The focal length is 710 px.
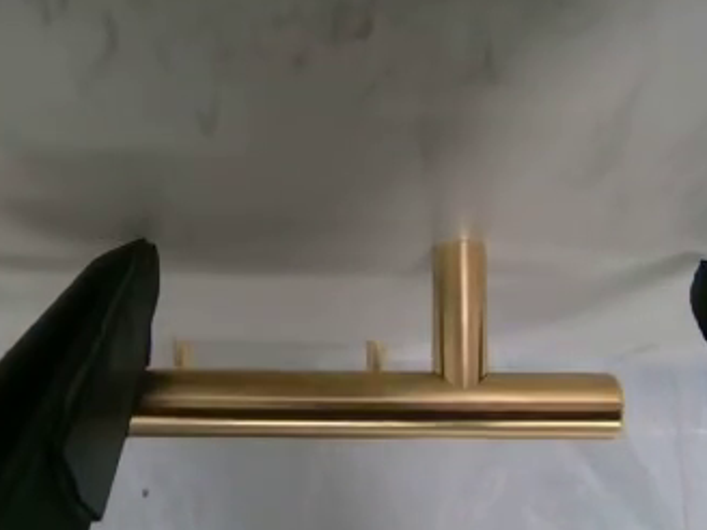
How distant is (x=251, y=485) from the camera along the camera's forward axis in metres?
0.527

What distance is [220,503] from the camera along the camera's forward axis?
52.5 cm

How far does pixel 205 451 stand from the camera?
0.532 metres

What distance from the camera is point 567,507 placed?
1.718ft

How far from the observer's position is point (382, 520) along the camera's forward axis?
522mm

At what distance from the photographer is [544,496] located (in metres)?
0.525

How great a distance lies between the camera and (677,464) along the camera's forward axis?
531mm

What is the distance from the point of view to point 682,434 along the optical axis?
53.5cm
